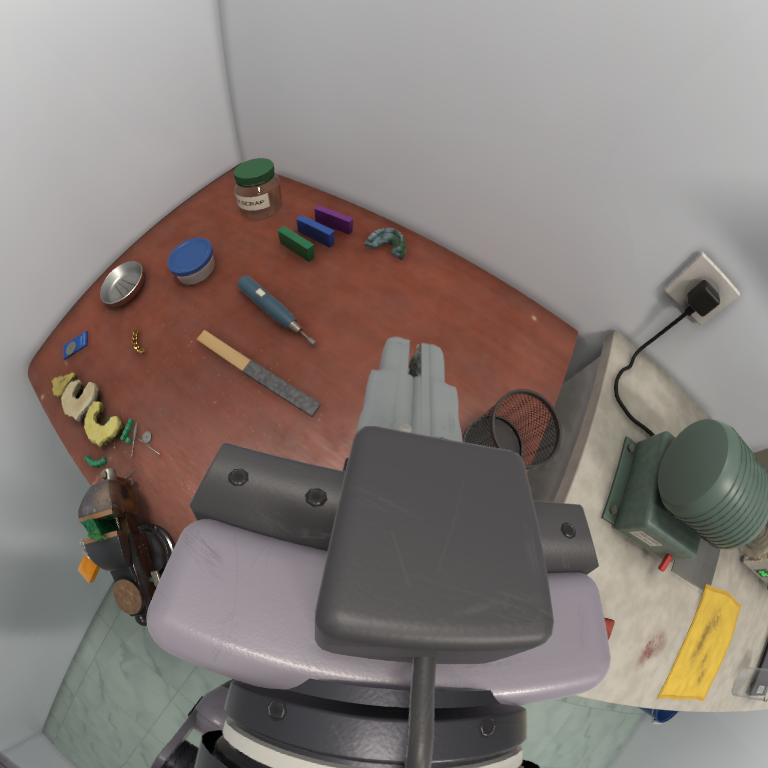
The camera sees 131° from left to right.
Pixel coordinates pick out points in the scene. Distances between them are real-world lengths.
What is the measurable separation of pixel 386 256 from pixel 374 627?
523 mm

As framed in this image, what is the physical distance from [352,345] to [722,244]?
1.660ft

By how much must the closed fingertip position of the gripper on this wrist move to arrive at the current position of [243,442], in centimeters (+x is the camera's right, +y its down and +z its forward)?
(-17.9, 7.8, 21.3)

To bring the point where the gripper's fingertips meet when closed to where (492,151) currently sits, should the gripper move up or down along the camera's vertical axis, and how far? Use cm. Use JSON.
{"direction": "up", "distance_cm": 29.1}

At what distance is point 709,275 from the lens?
26.1 centimetres

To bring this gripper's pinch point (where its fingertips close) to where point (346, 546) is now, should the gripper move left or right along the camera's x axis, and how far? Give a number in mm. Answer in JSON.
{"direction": "left", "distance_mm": 17}

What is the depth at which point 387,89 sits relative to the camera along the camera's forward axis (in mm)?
332

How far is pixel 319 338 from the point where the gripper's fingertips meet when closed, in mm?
297

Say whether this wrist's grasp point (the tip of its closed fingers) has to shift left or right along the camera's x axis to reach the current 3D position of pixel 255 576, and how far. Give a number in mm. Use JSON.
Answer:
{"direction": "left", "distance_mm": 35}

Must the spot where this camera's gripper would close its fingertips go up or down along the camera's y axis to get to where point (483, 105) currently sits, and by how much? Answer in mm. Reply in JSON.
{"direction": "up", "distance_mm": 329}

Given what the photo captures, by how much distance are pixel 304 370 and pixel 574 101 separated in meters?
0.46

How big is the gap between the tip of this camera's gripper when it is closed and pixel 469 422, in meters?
0.28

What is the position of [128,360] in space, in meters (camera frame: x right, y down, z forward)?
(-0.374, -0.034, 0.391)

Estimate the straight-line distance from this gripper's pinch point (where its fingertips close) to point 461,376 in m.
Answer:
0.29

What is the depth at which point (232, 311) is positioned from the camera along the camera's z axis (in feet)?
1.43

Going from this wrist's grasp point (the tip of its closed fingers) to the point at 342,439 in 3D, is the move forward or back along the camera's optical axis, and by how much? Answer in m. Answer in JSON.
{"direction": "forward", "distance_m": 0.228}

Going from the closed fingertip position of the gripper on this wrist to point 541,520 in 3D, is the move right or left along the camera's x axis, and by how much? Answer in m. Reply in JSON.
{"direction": "right", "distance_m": 0.026}

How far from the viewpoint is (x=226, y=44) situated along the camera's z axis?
327 mm

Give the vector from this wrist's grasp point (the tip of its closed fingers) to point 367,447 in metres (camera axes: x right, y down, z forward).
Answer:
(-0.014, 0.019, -0.105)

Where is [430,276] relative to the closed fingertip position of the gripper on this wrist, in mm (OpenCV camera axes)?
(60, -157, 337)
